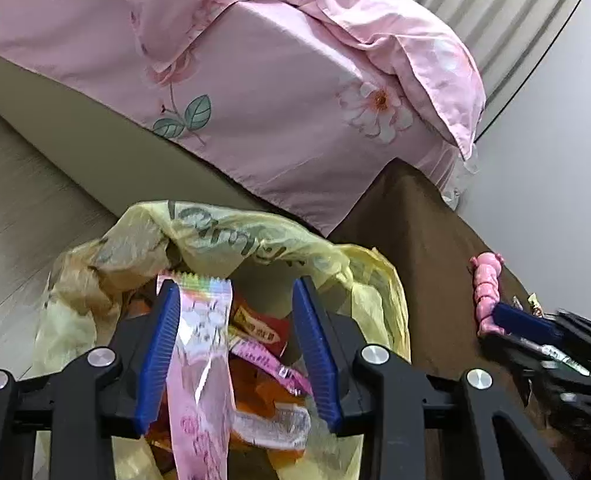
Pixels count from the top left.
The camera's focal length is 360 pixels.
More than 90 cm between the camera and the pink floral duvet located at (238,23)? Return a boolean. false
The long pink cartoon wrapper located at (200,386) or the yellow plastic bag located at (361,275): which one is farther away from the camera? the yellow plastic bag
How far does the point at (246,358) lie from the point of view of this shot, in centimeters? approximately 24.2 cm
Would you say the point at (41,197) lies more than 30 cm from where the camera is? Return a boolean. true
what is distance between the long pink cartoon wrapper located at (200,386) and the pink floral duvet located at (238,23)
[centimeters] approximately 45.9 cm
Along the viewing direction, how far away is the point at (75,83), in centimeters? approximately 53.1 cm
